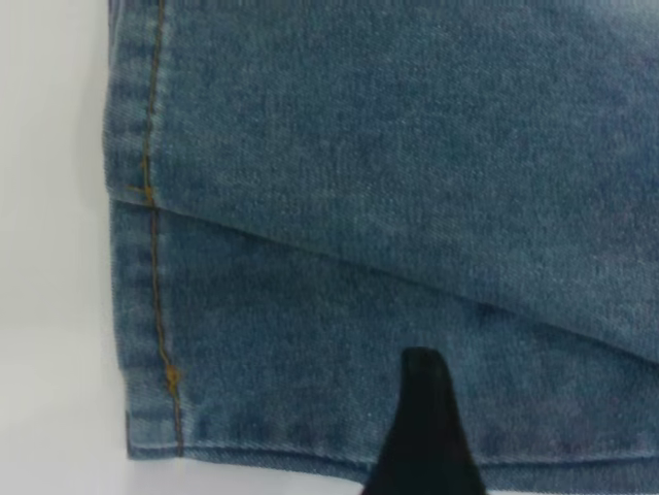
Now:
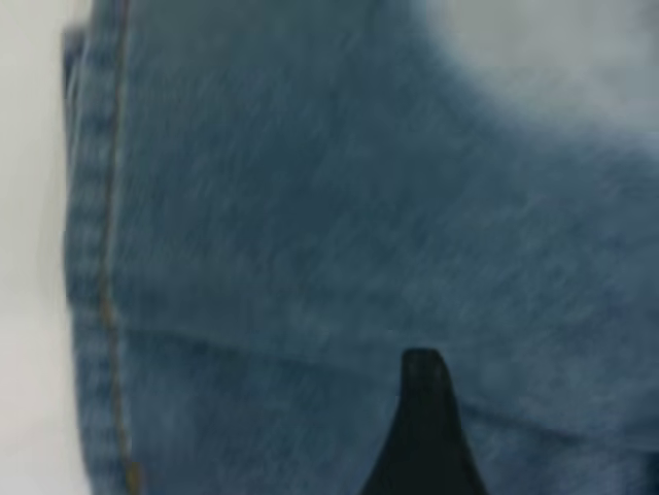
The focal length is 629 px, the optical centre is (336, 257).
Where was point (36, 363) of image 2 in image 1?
[63, 257]
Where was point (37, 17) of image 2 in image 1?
out of view
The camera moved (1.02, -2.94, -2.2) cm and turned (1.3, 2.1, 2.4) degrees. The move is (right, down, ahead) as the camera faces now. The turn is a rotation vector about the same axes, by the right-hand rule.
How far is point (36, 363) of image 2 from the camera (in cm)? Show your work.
Match in image 1: (63, 257)
Lens distortion: small
Corrected for the turn = (63, 257) rotated by (-1.3, -2.1, -2.4) degrees = (36, 284)
Disparity in y = 284 - 363 = -79 px
Pixels from centre = 284 - 257 = 27 px
Depth = (focal length * move down - pixels from centre * move ahead) / disparity = (629 * (-2.94) - 27 * (-2.2)) / (-79) = (-1849.26 - (-59.4)) / (-79) = -1789.86 / (-79) = 22.7 cm
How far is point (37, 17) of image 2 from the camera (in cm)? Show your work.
Match in image 1: out of view, so can't triangulate
Estimated depth ~ 25.5 cm
